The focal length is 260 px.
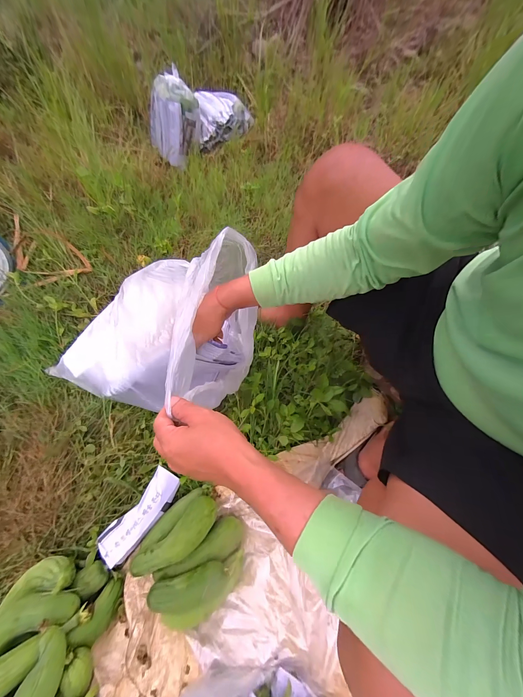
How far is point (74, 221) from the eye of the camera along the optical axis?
33.86 inches

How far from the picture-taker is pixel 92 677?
415 millimetres

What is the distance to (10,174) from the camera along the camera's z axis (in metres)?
0.898

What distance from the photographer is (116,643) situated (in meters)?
0.464

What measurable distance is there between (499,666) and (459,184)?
1.073 feet

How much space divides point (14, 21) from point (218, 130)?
1053 millimetres

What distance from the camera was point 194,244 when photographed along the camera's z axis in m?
0.899

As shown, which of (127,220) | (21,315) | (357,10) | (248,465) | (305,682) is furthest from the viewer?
(357,10)

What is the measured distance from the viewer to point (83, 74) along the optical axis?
3.611 ft

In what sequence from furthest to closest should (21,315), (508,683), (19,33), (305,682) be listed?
(19,33)
(21,315)
(305,682)
(508,683)

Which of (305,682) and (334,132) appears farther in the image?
(334,132)

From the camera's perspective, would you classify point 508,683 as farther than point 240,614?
No

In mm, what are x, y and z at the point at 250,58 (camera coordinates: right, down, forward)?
(-76, -1819, 1621)

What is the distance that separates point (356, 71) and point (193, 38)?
1.016 m

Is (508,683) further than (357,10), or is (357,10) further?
(357,10)

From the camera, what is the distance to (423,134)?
1081 millimetres

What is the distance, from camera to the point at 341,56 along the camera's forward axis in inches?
59.06

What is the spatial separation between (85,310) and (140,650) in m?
0.786

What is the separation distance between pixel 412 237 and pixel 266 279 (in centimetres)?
18.8

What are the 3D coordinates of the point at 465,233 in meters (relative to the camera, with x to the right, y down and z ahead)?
(0.184, -0.105, 0.248)

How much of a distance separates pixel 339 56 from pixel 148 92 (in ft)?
3.602

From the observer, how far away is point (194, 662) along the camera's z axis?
0.450 metres

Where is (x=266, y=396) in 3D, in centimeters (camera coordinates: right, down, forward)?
(0.8, 11.5, 63.2)
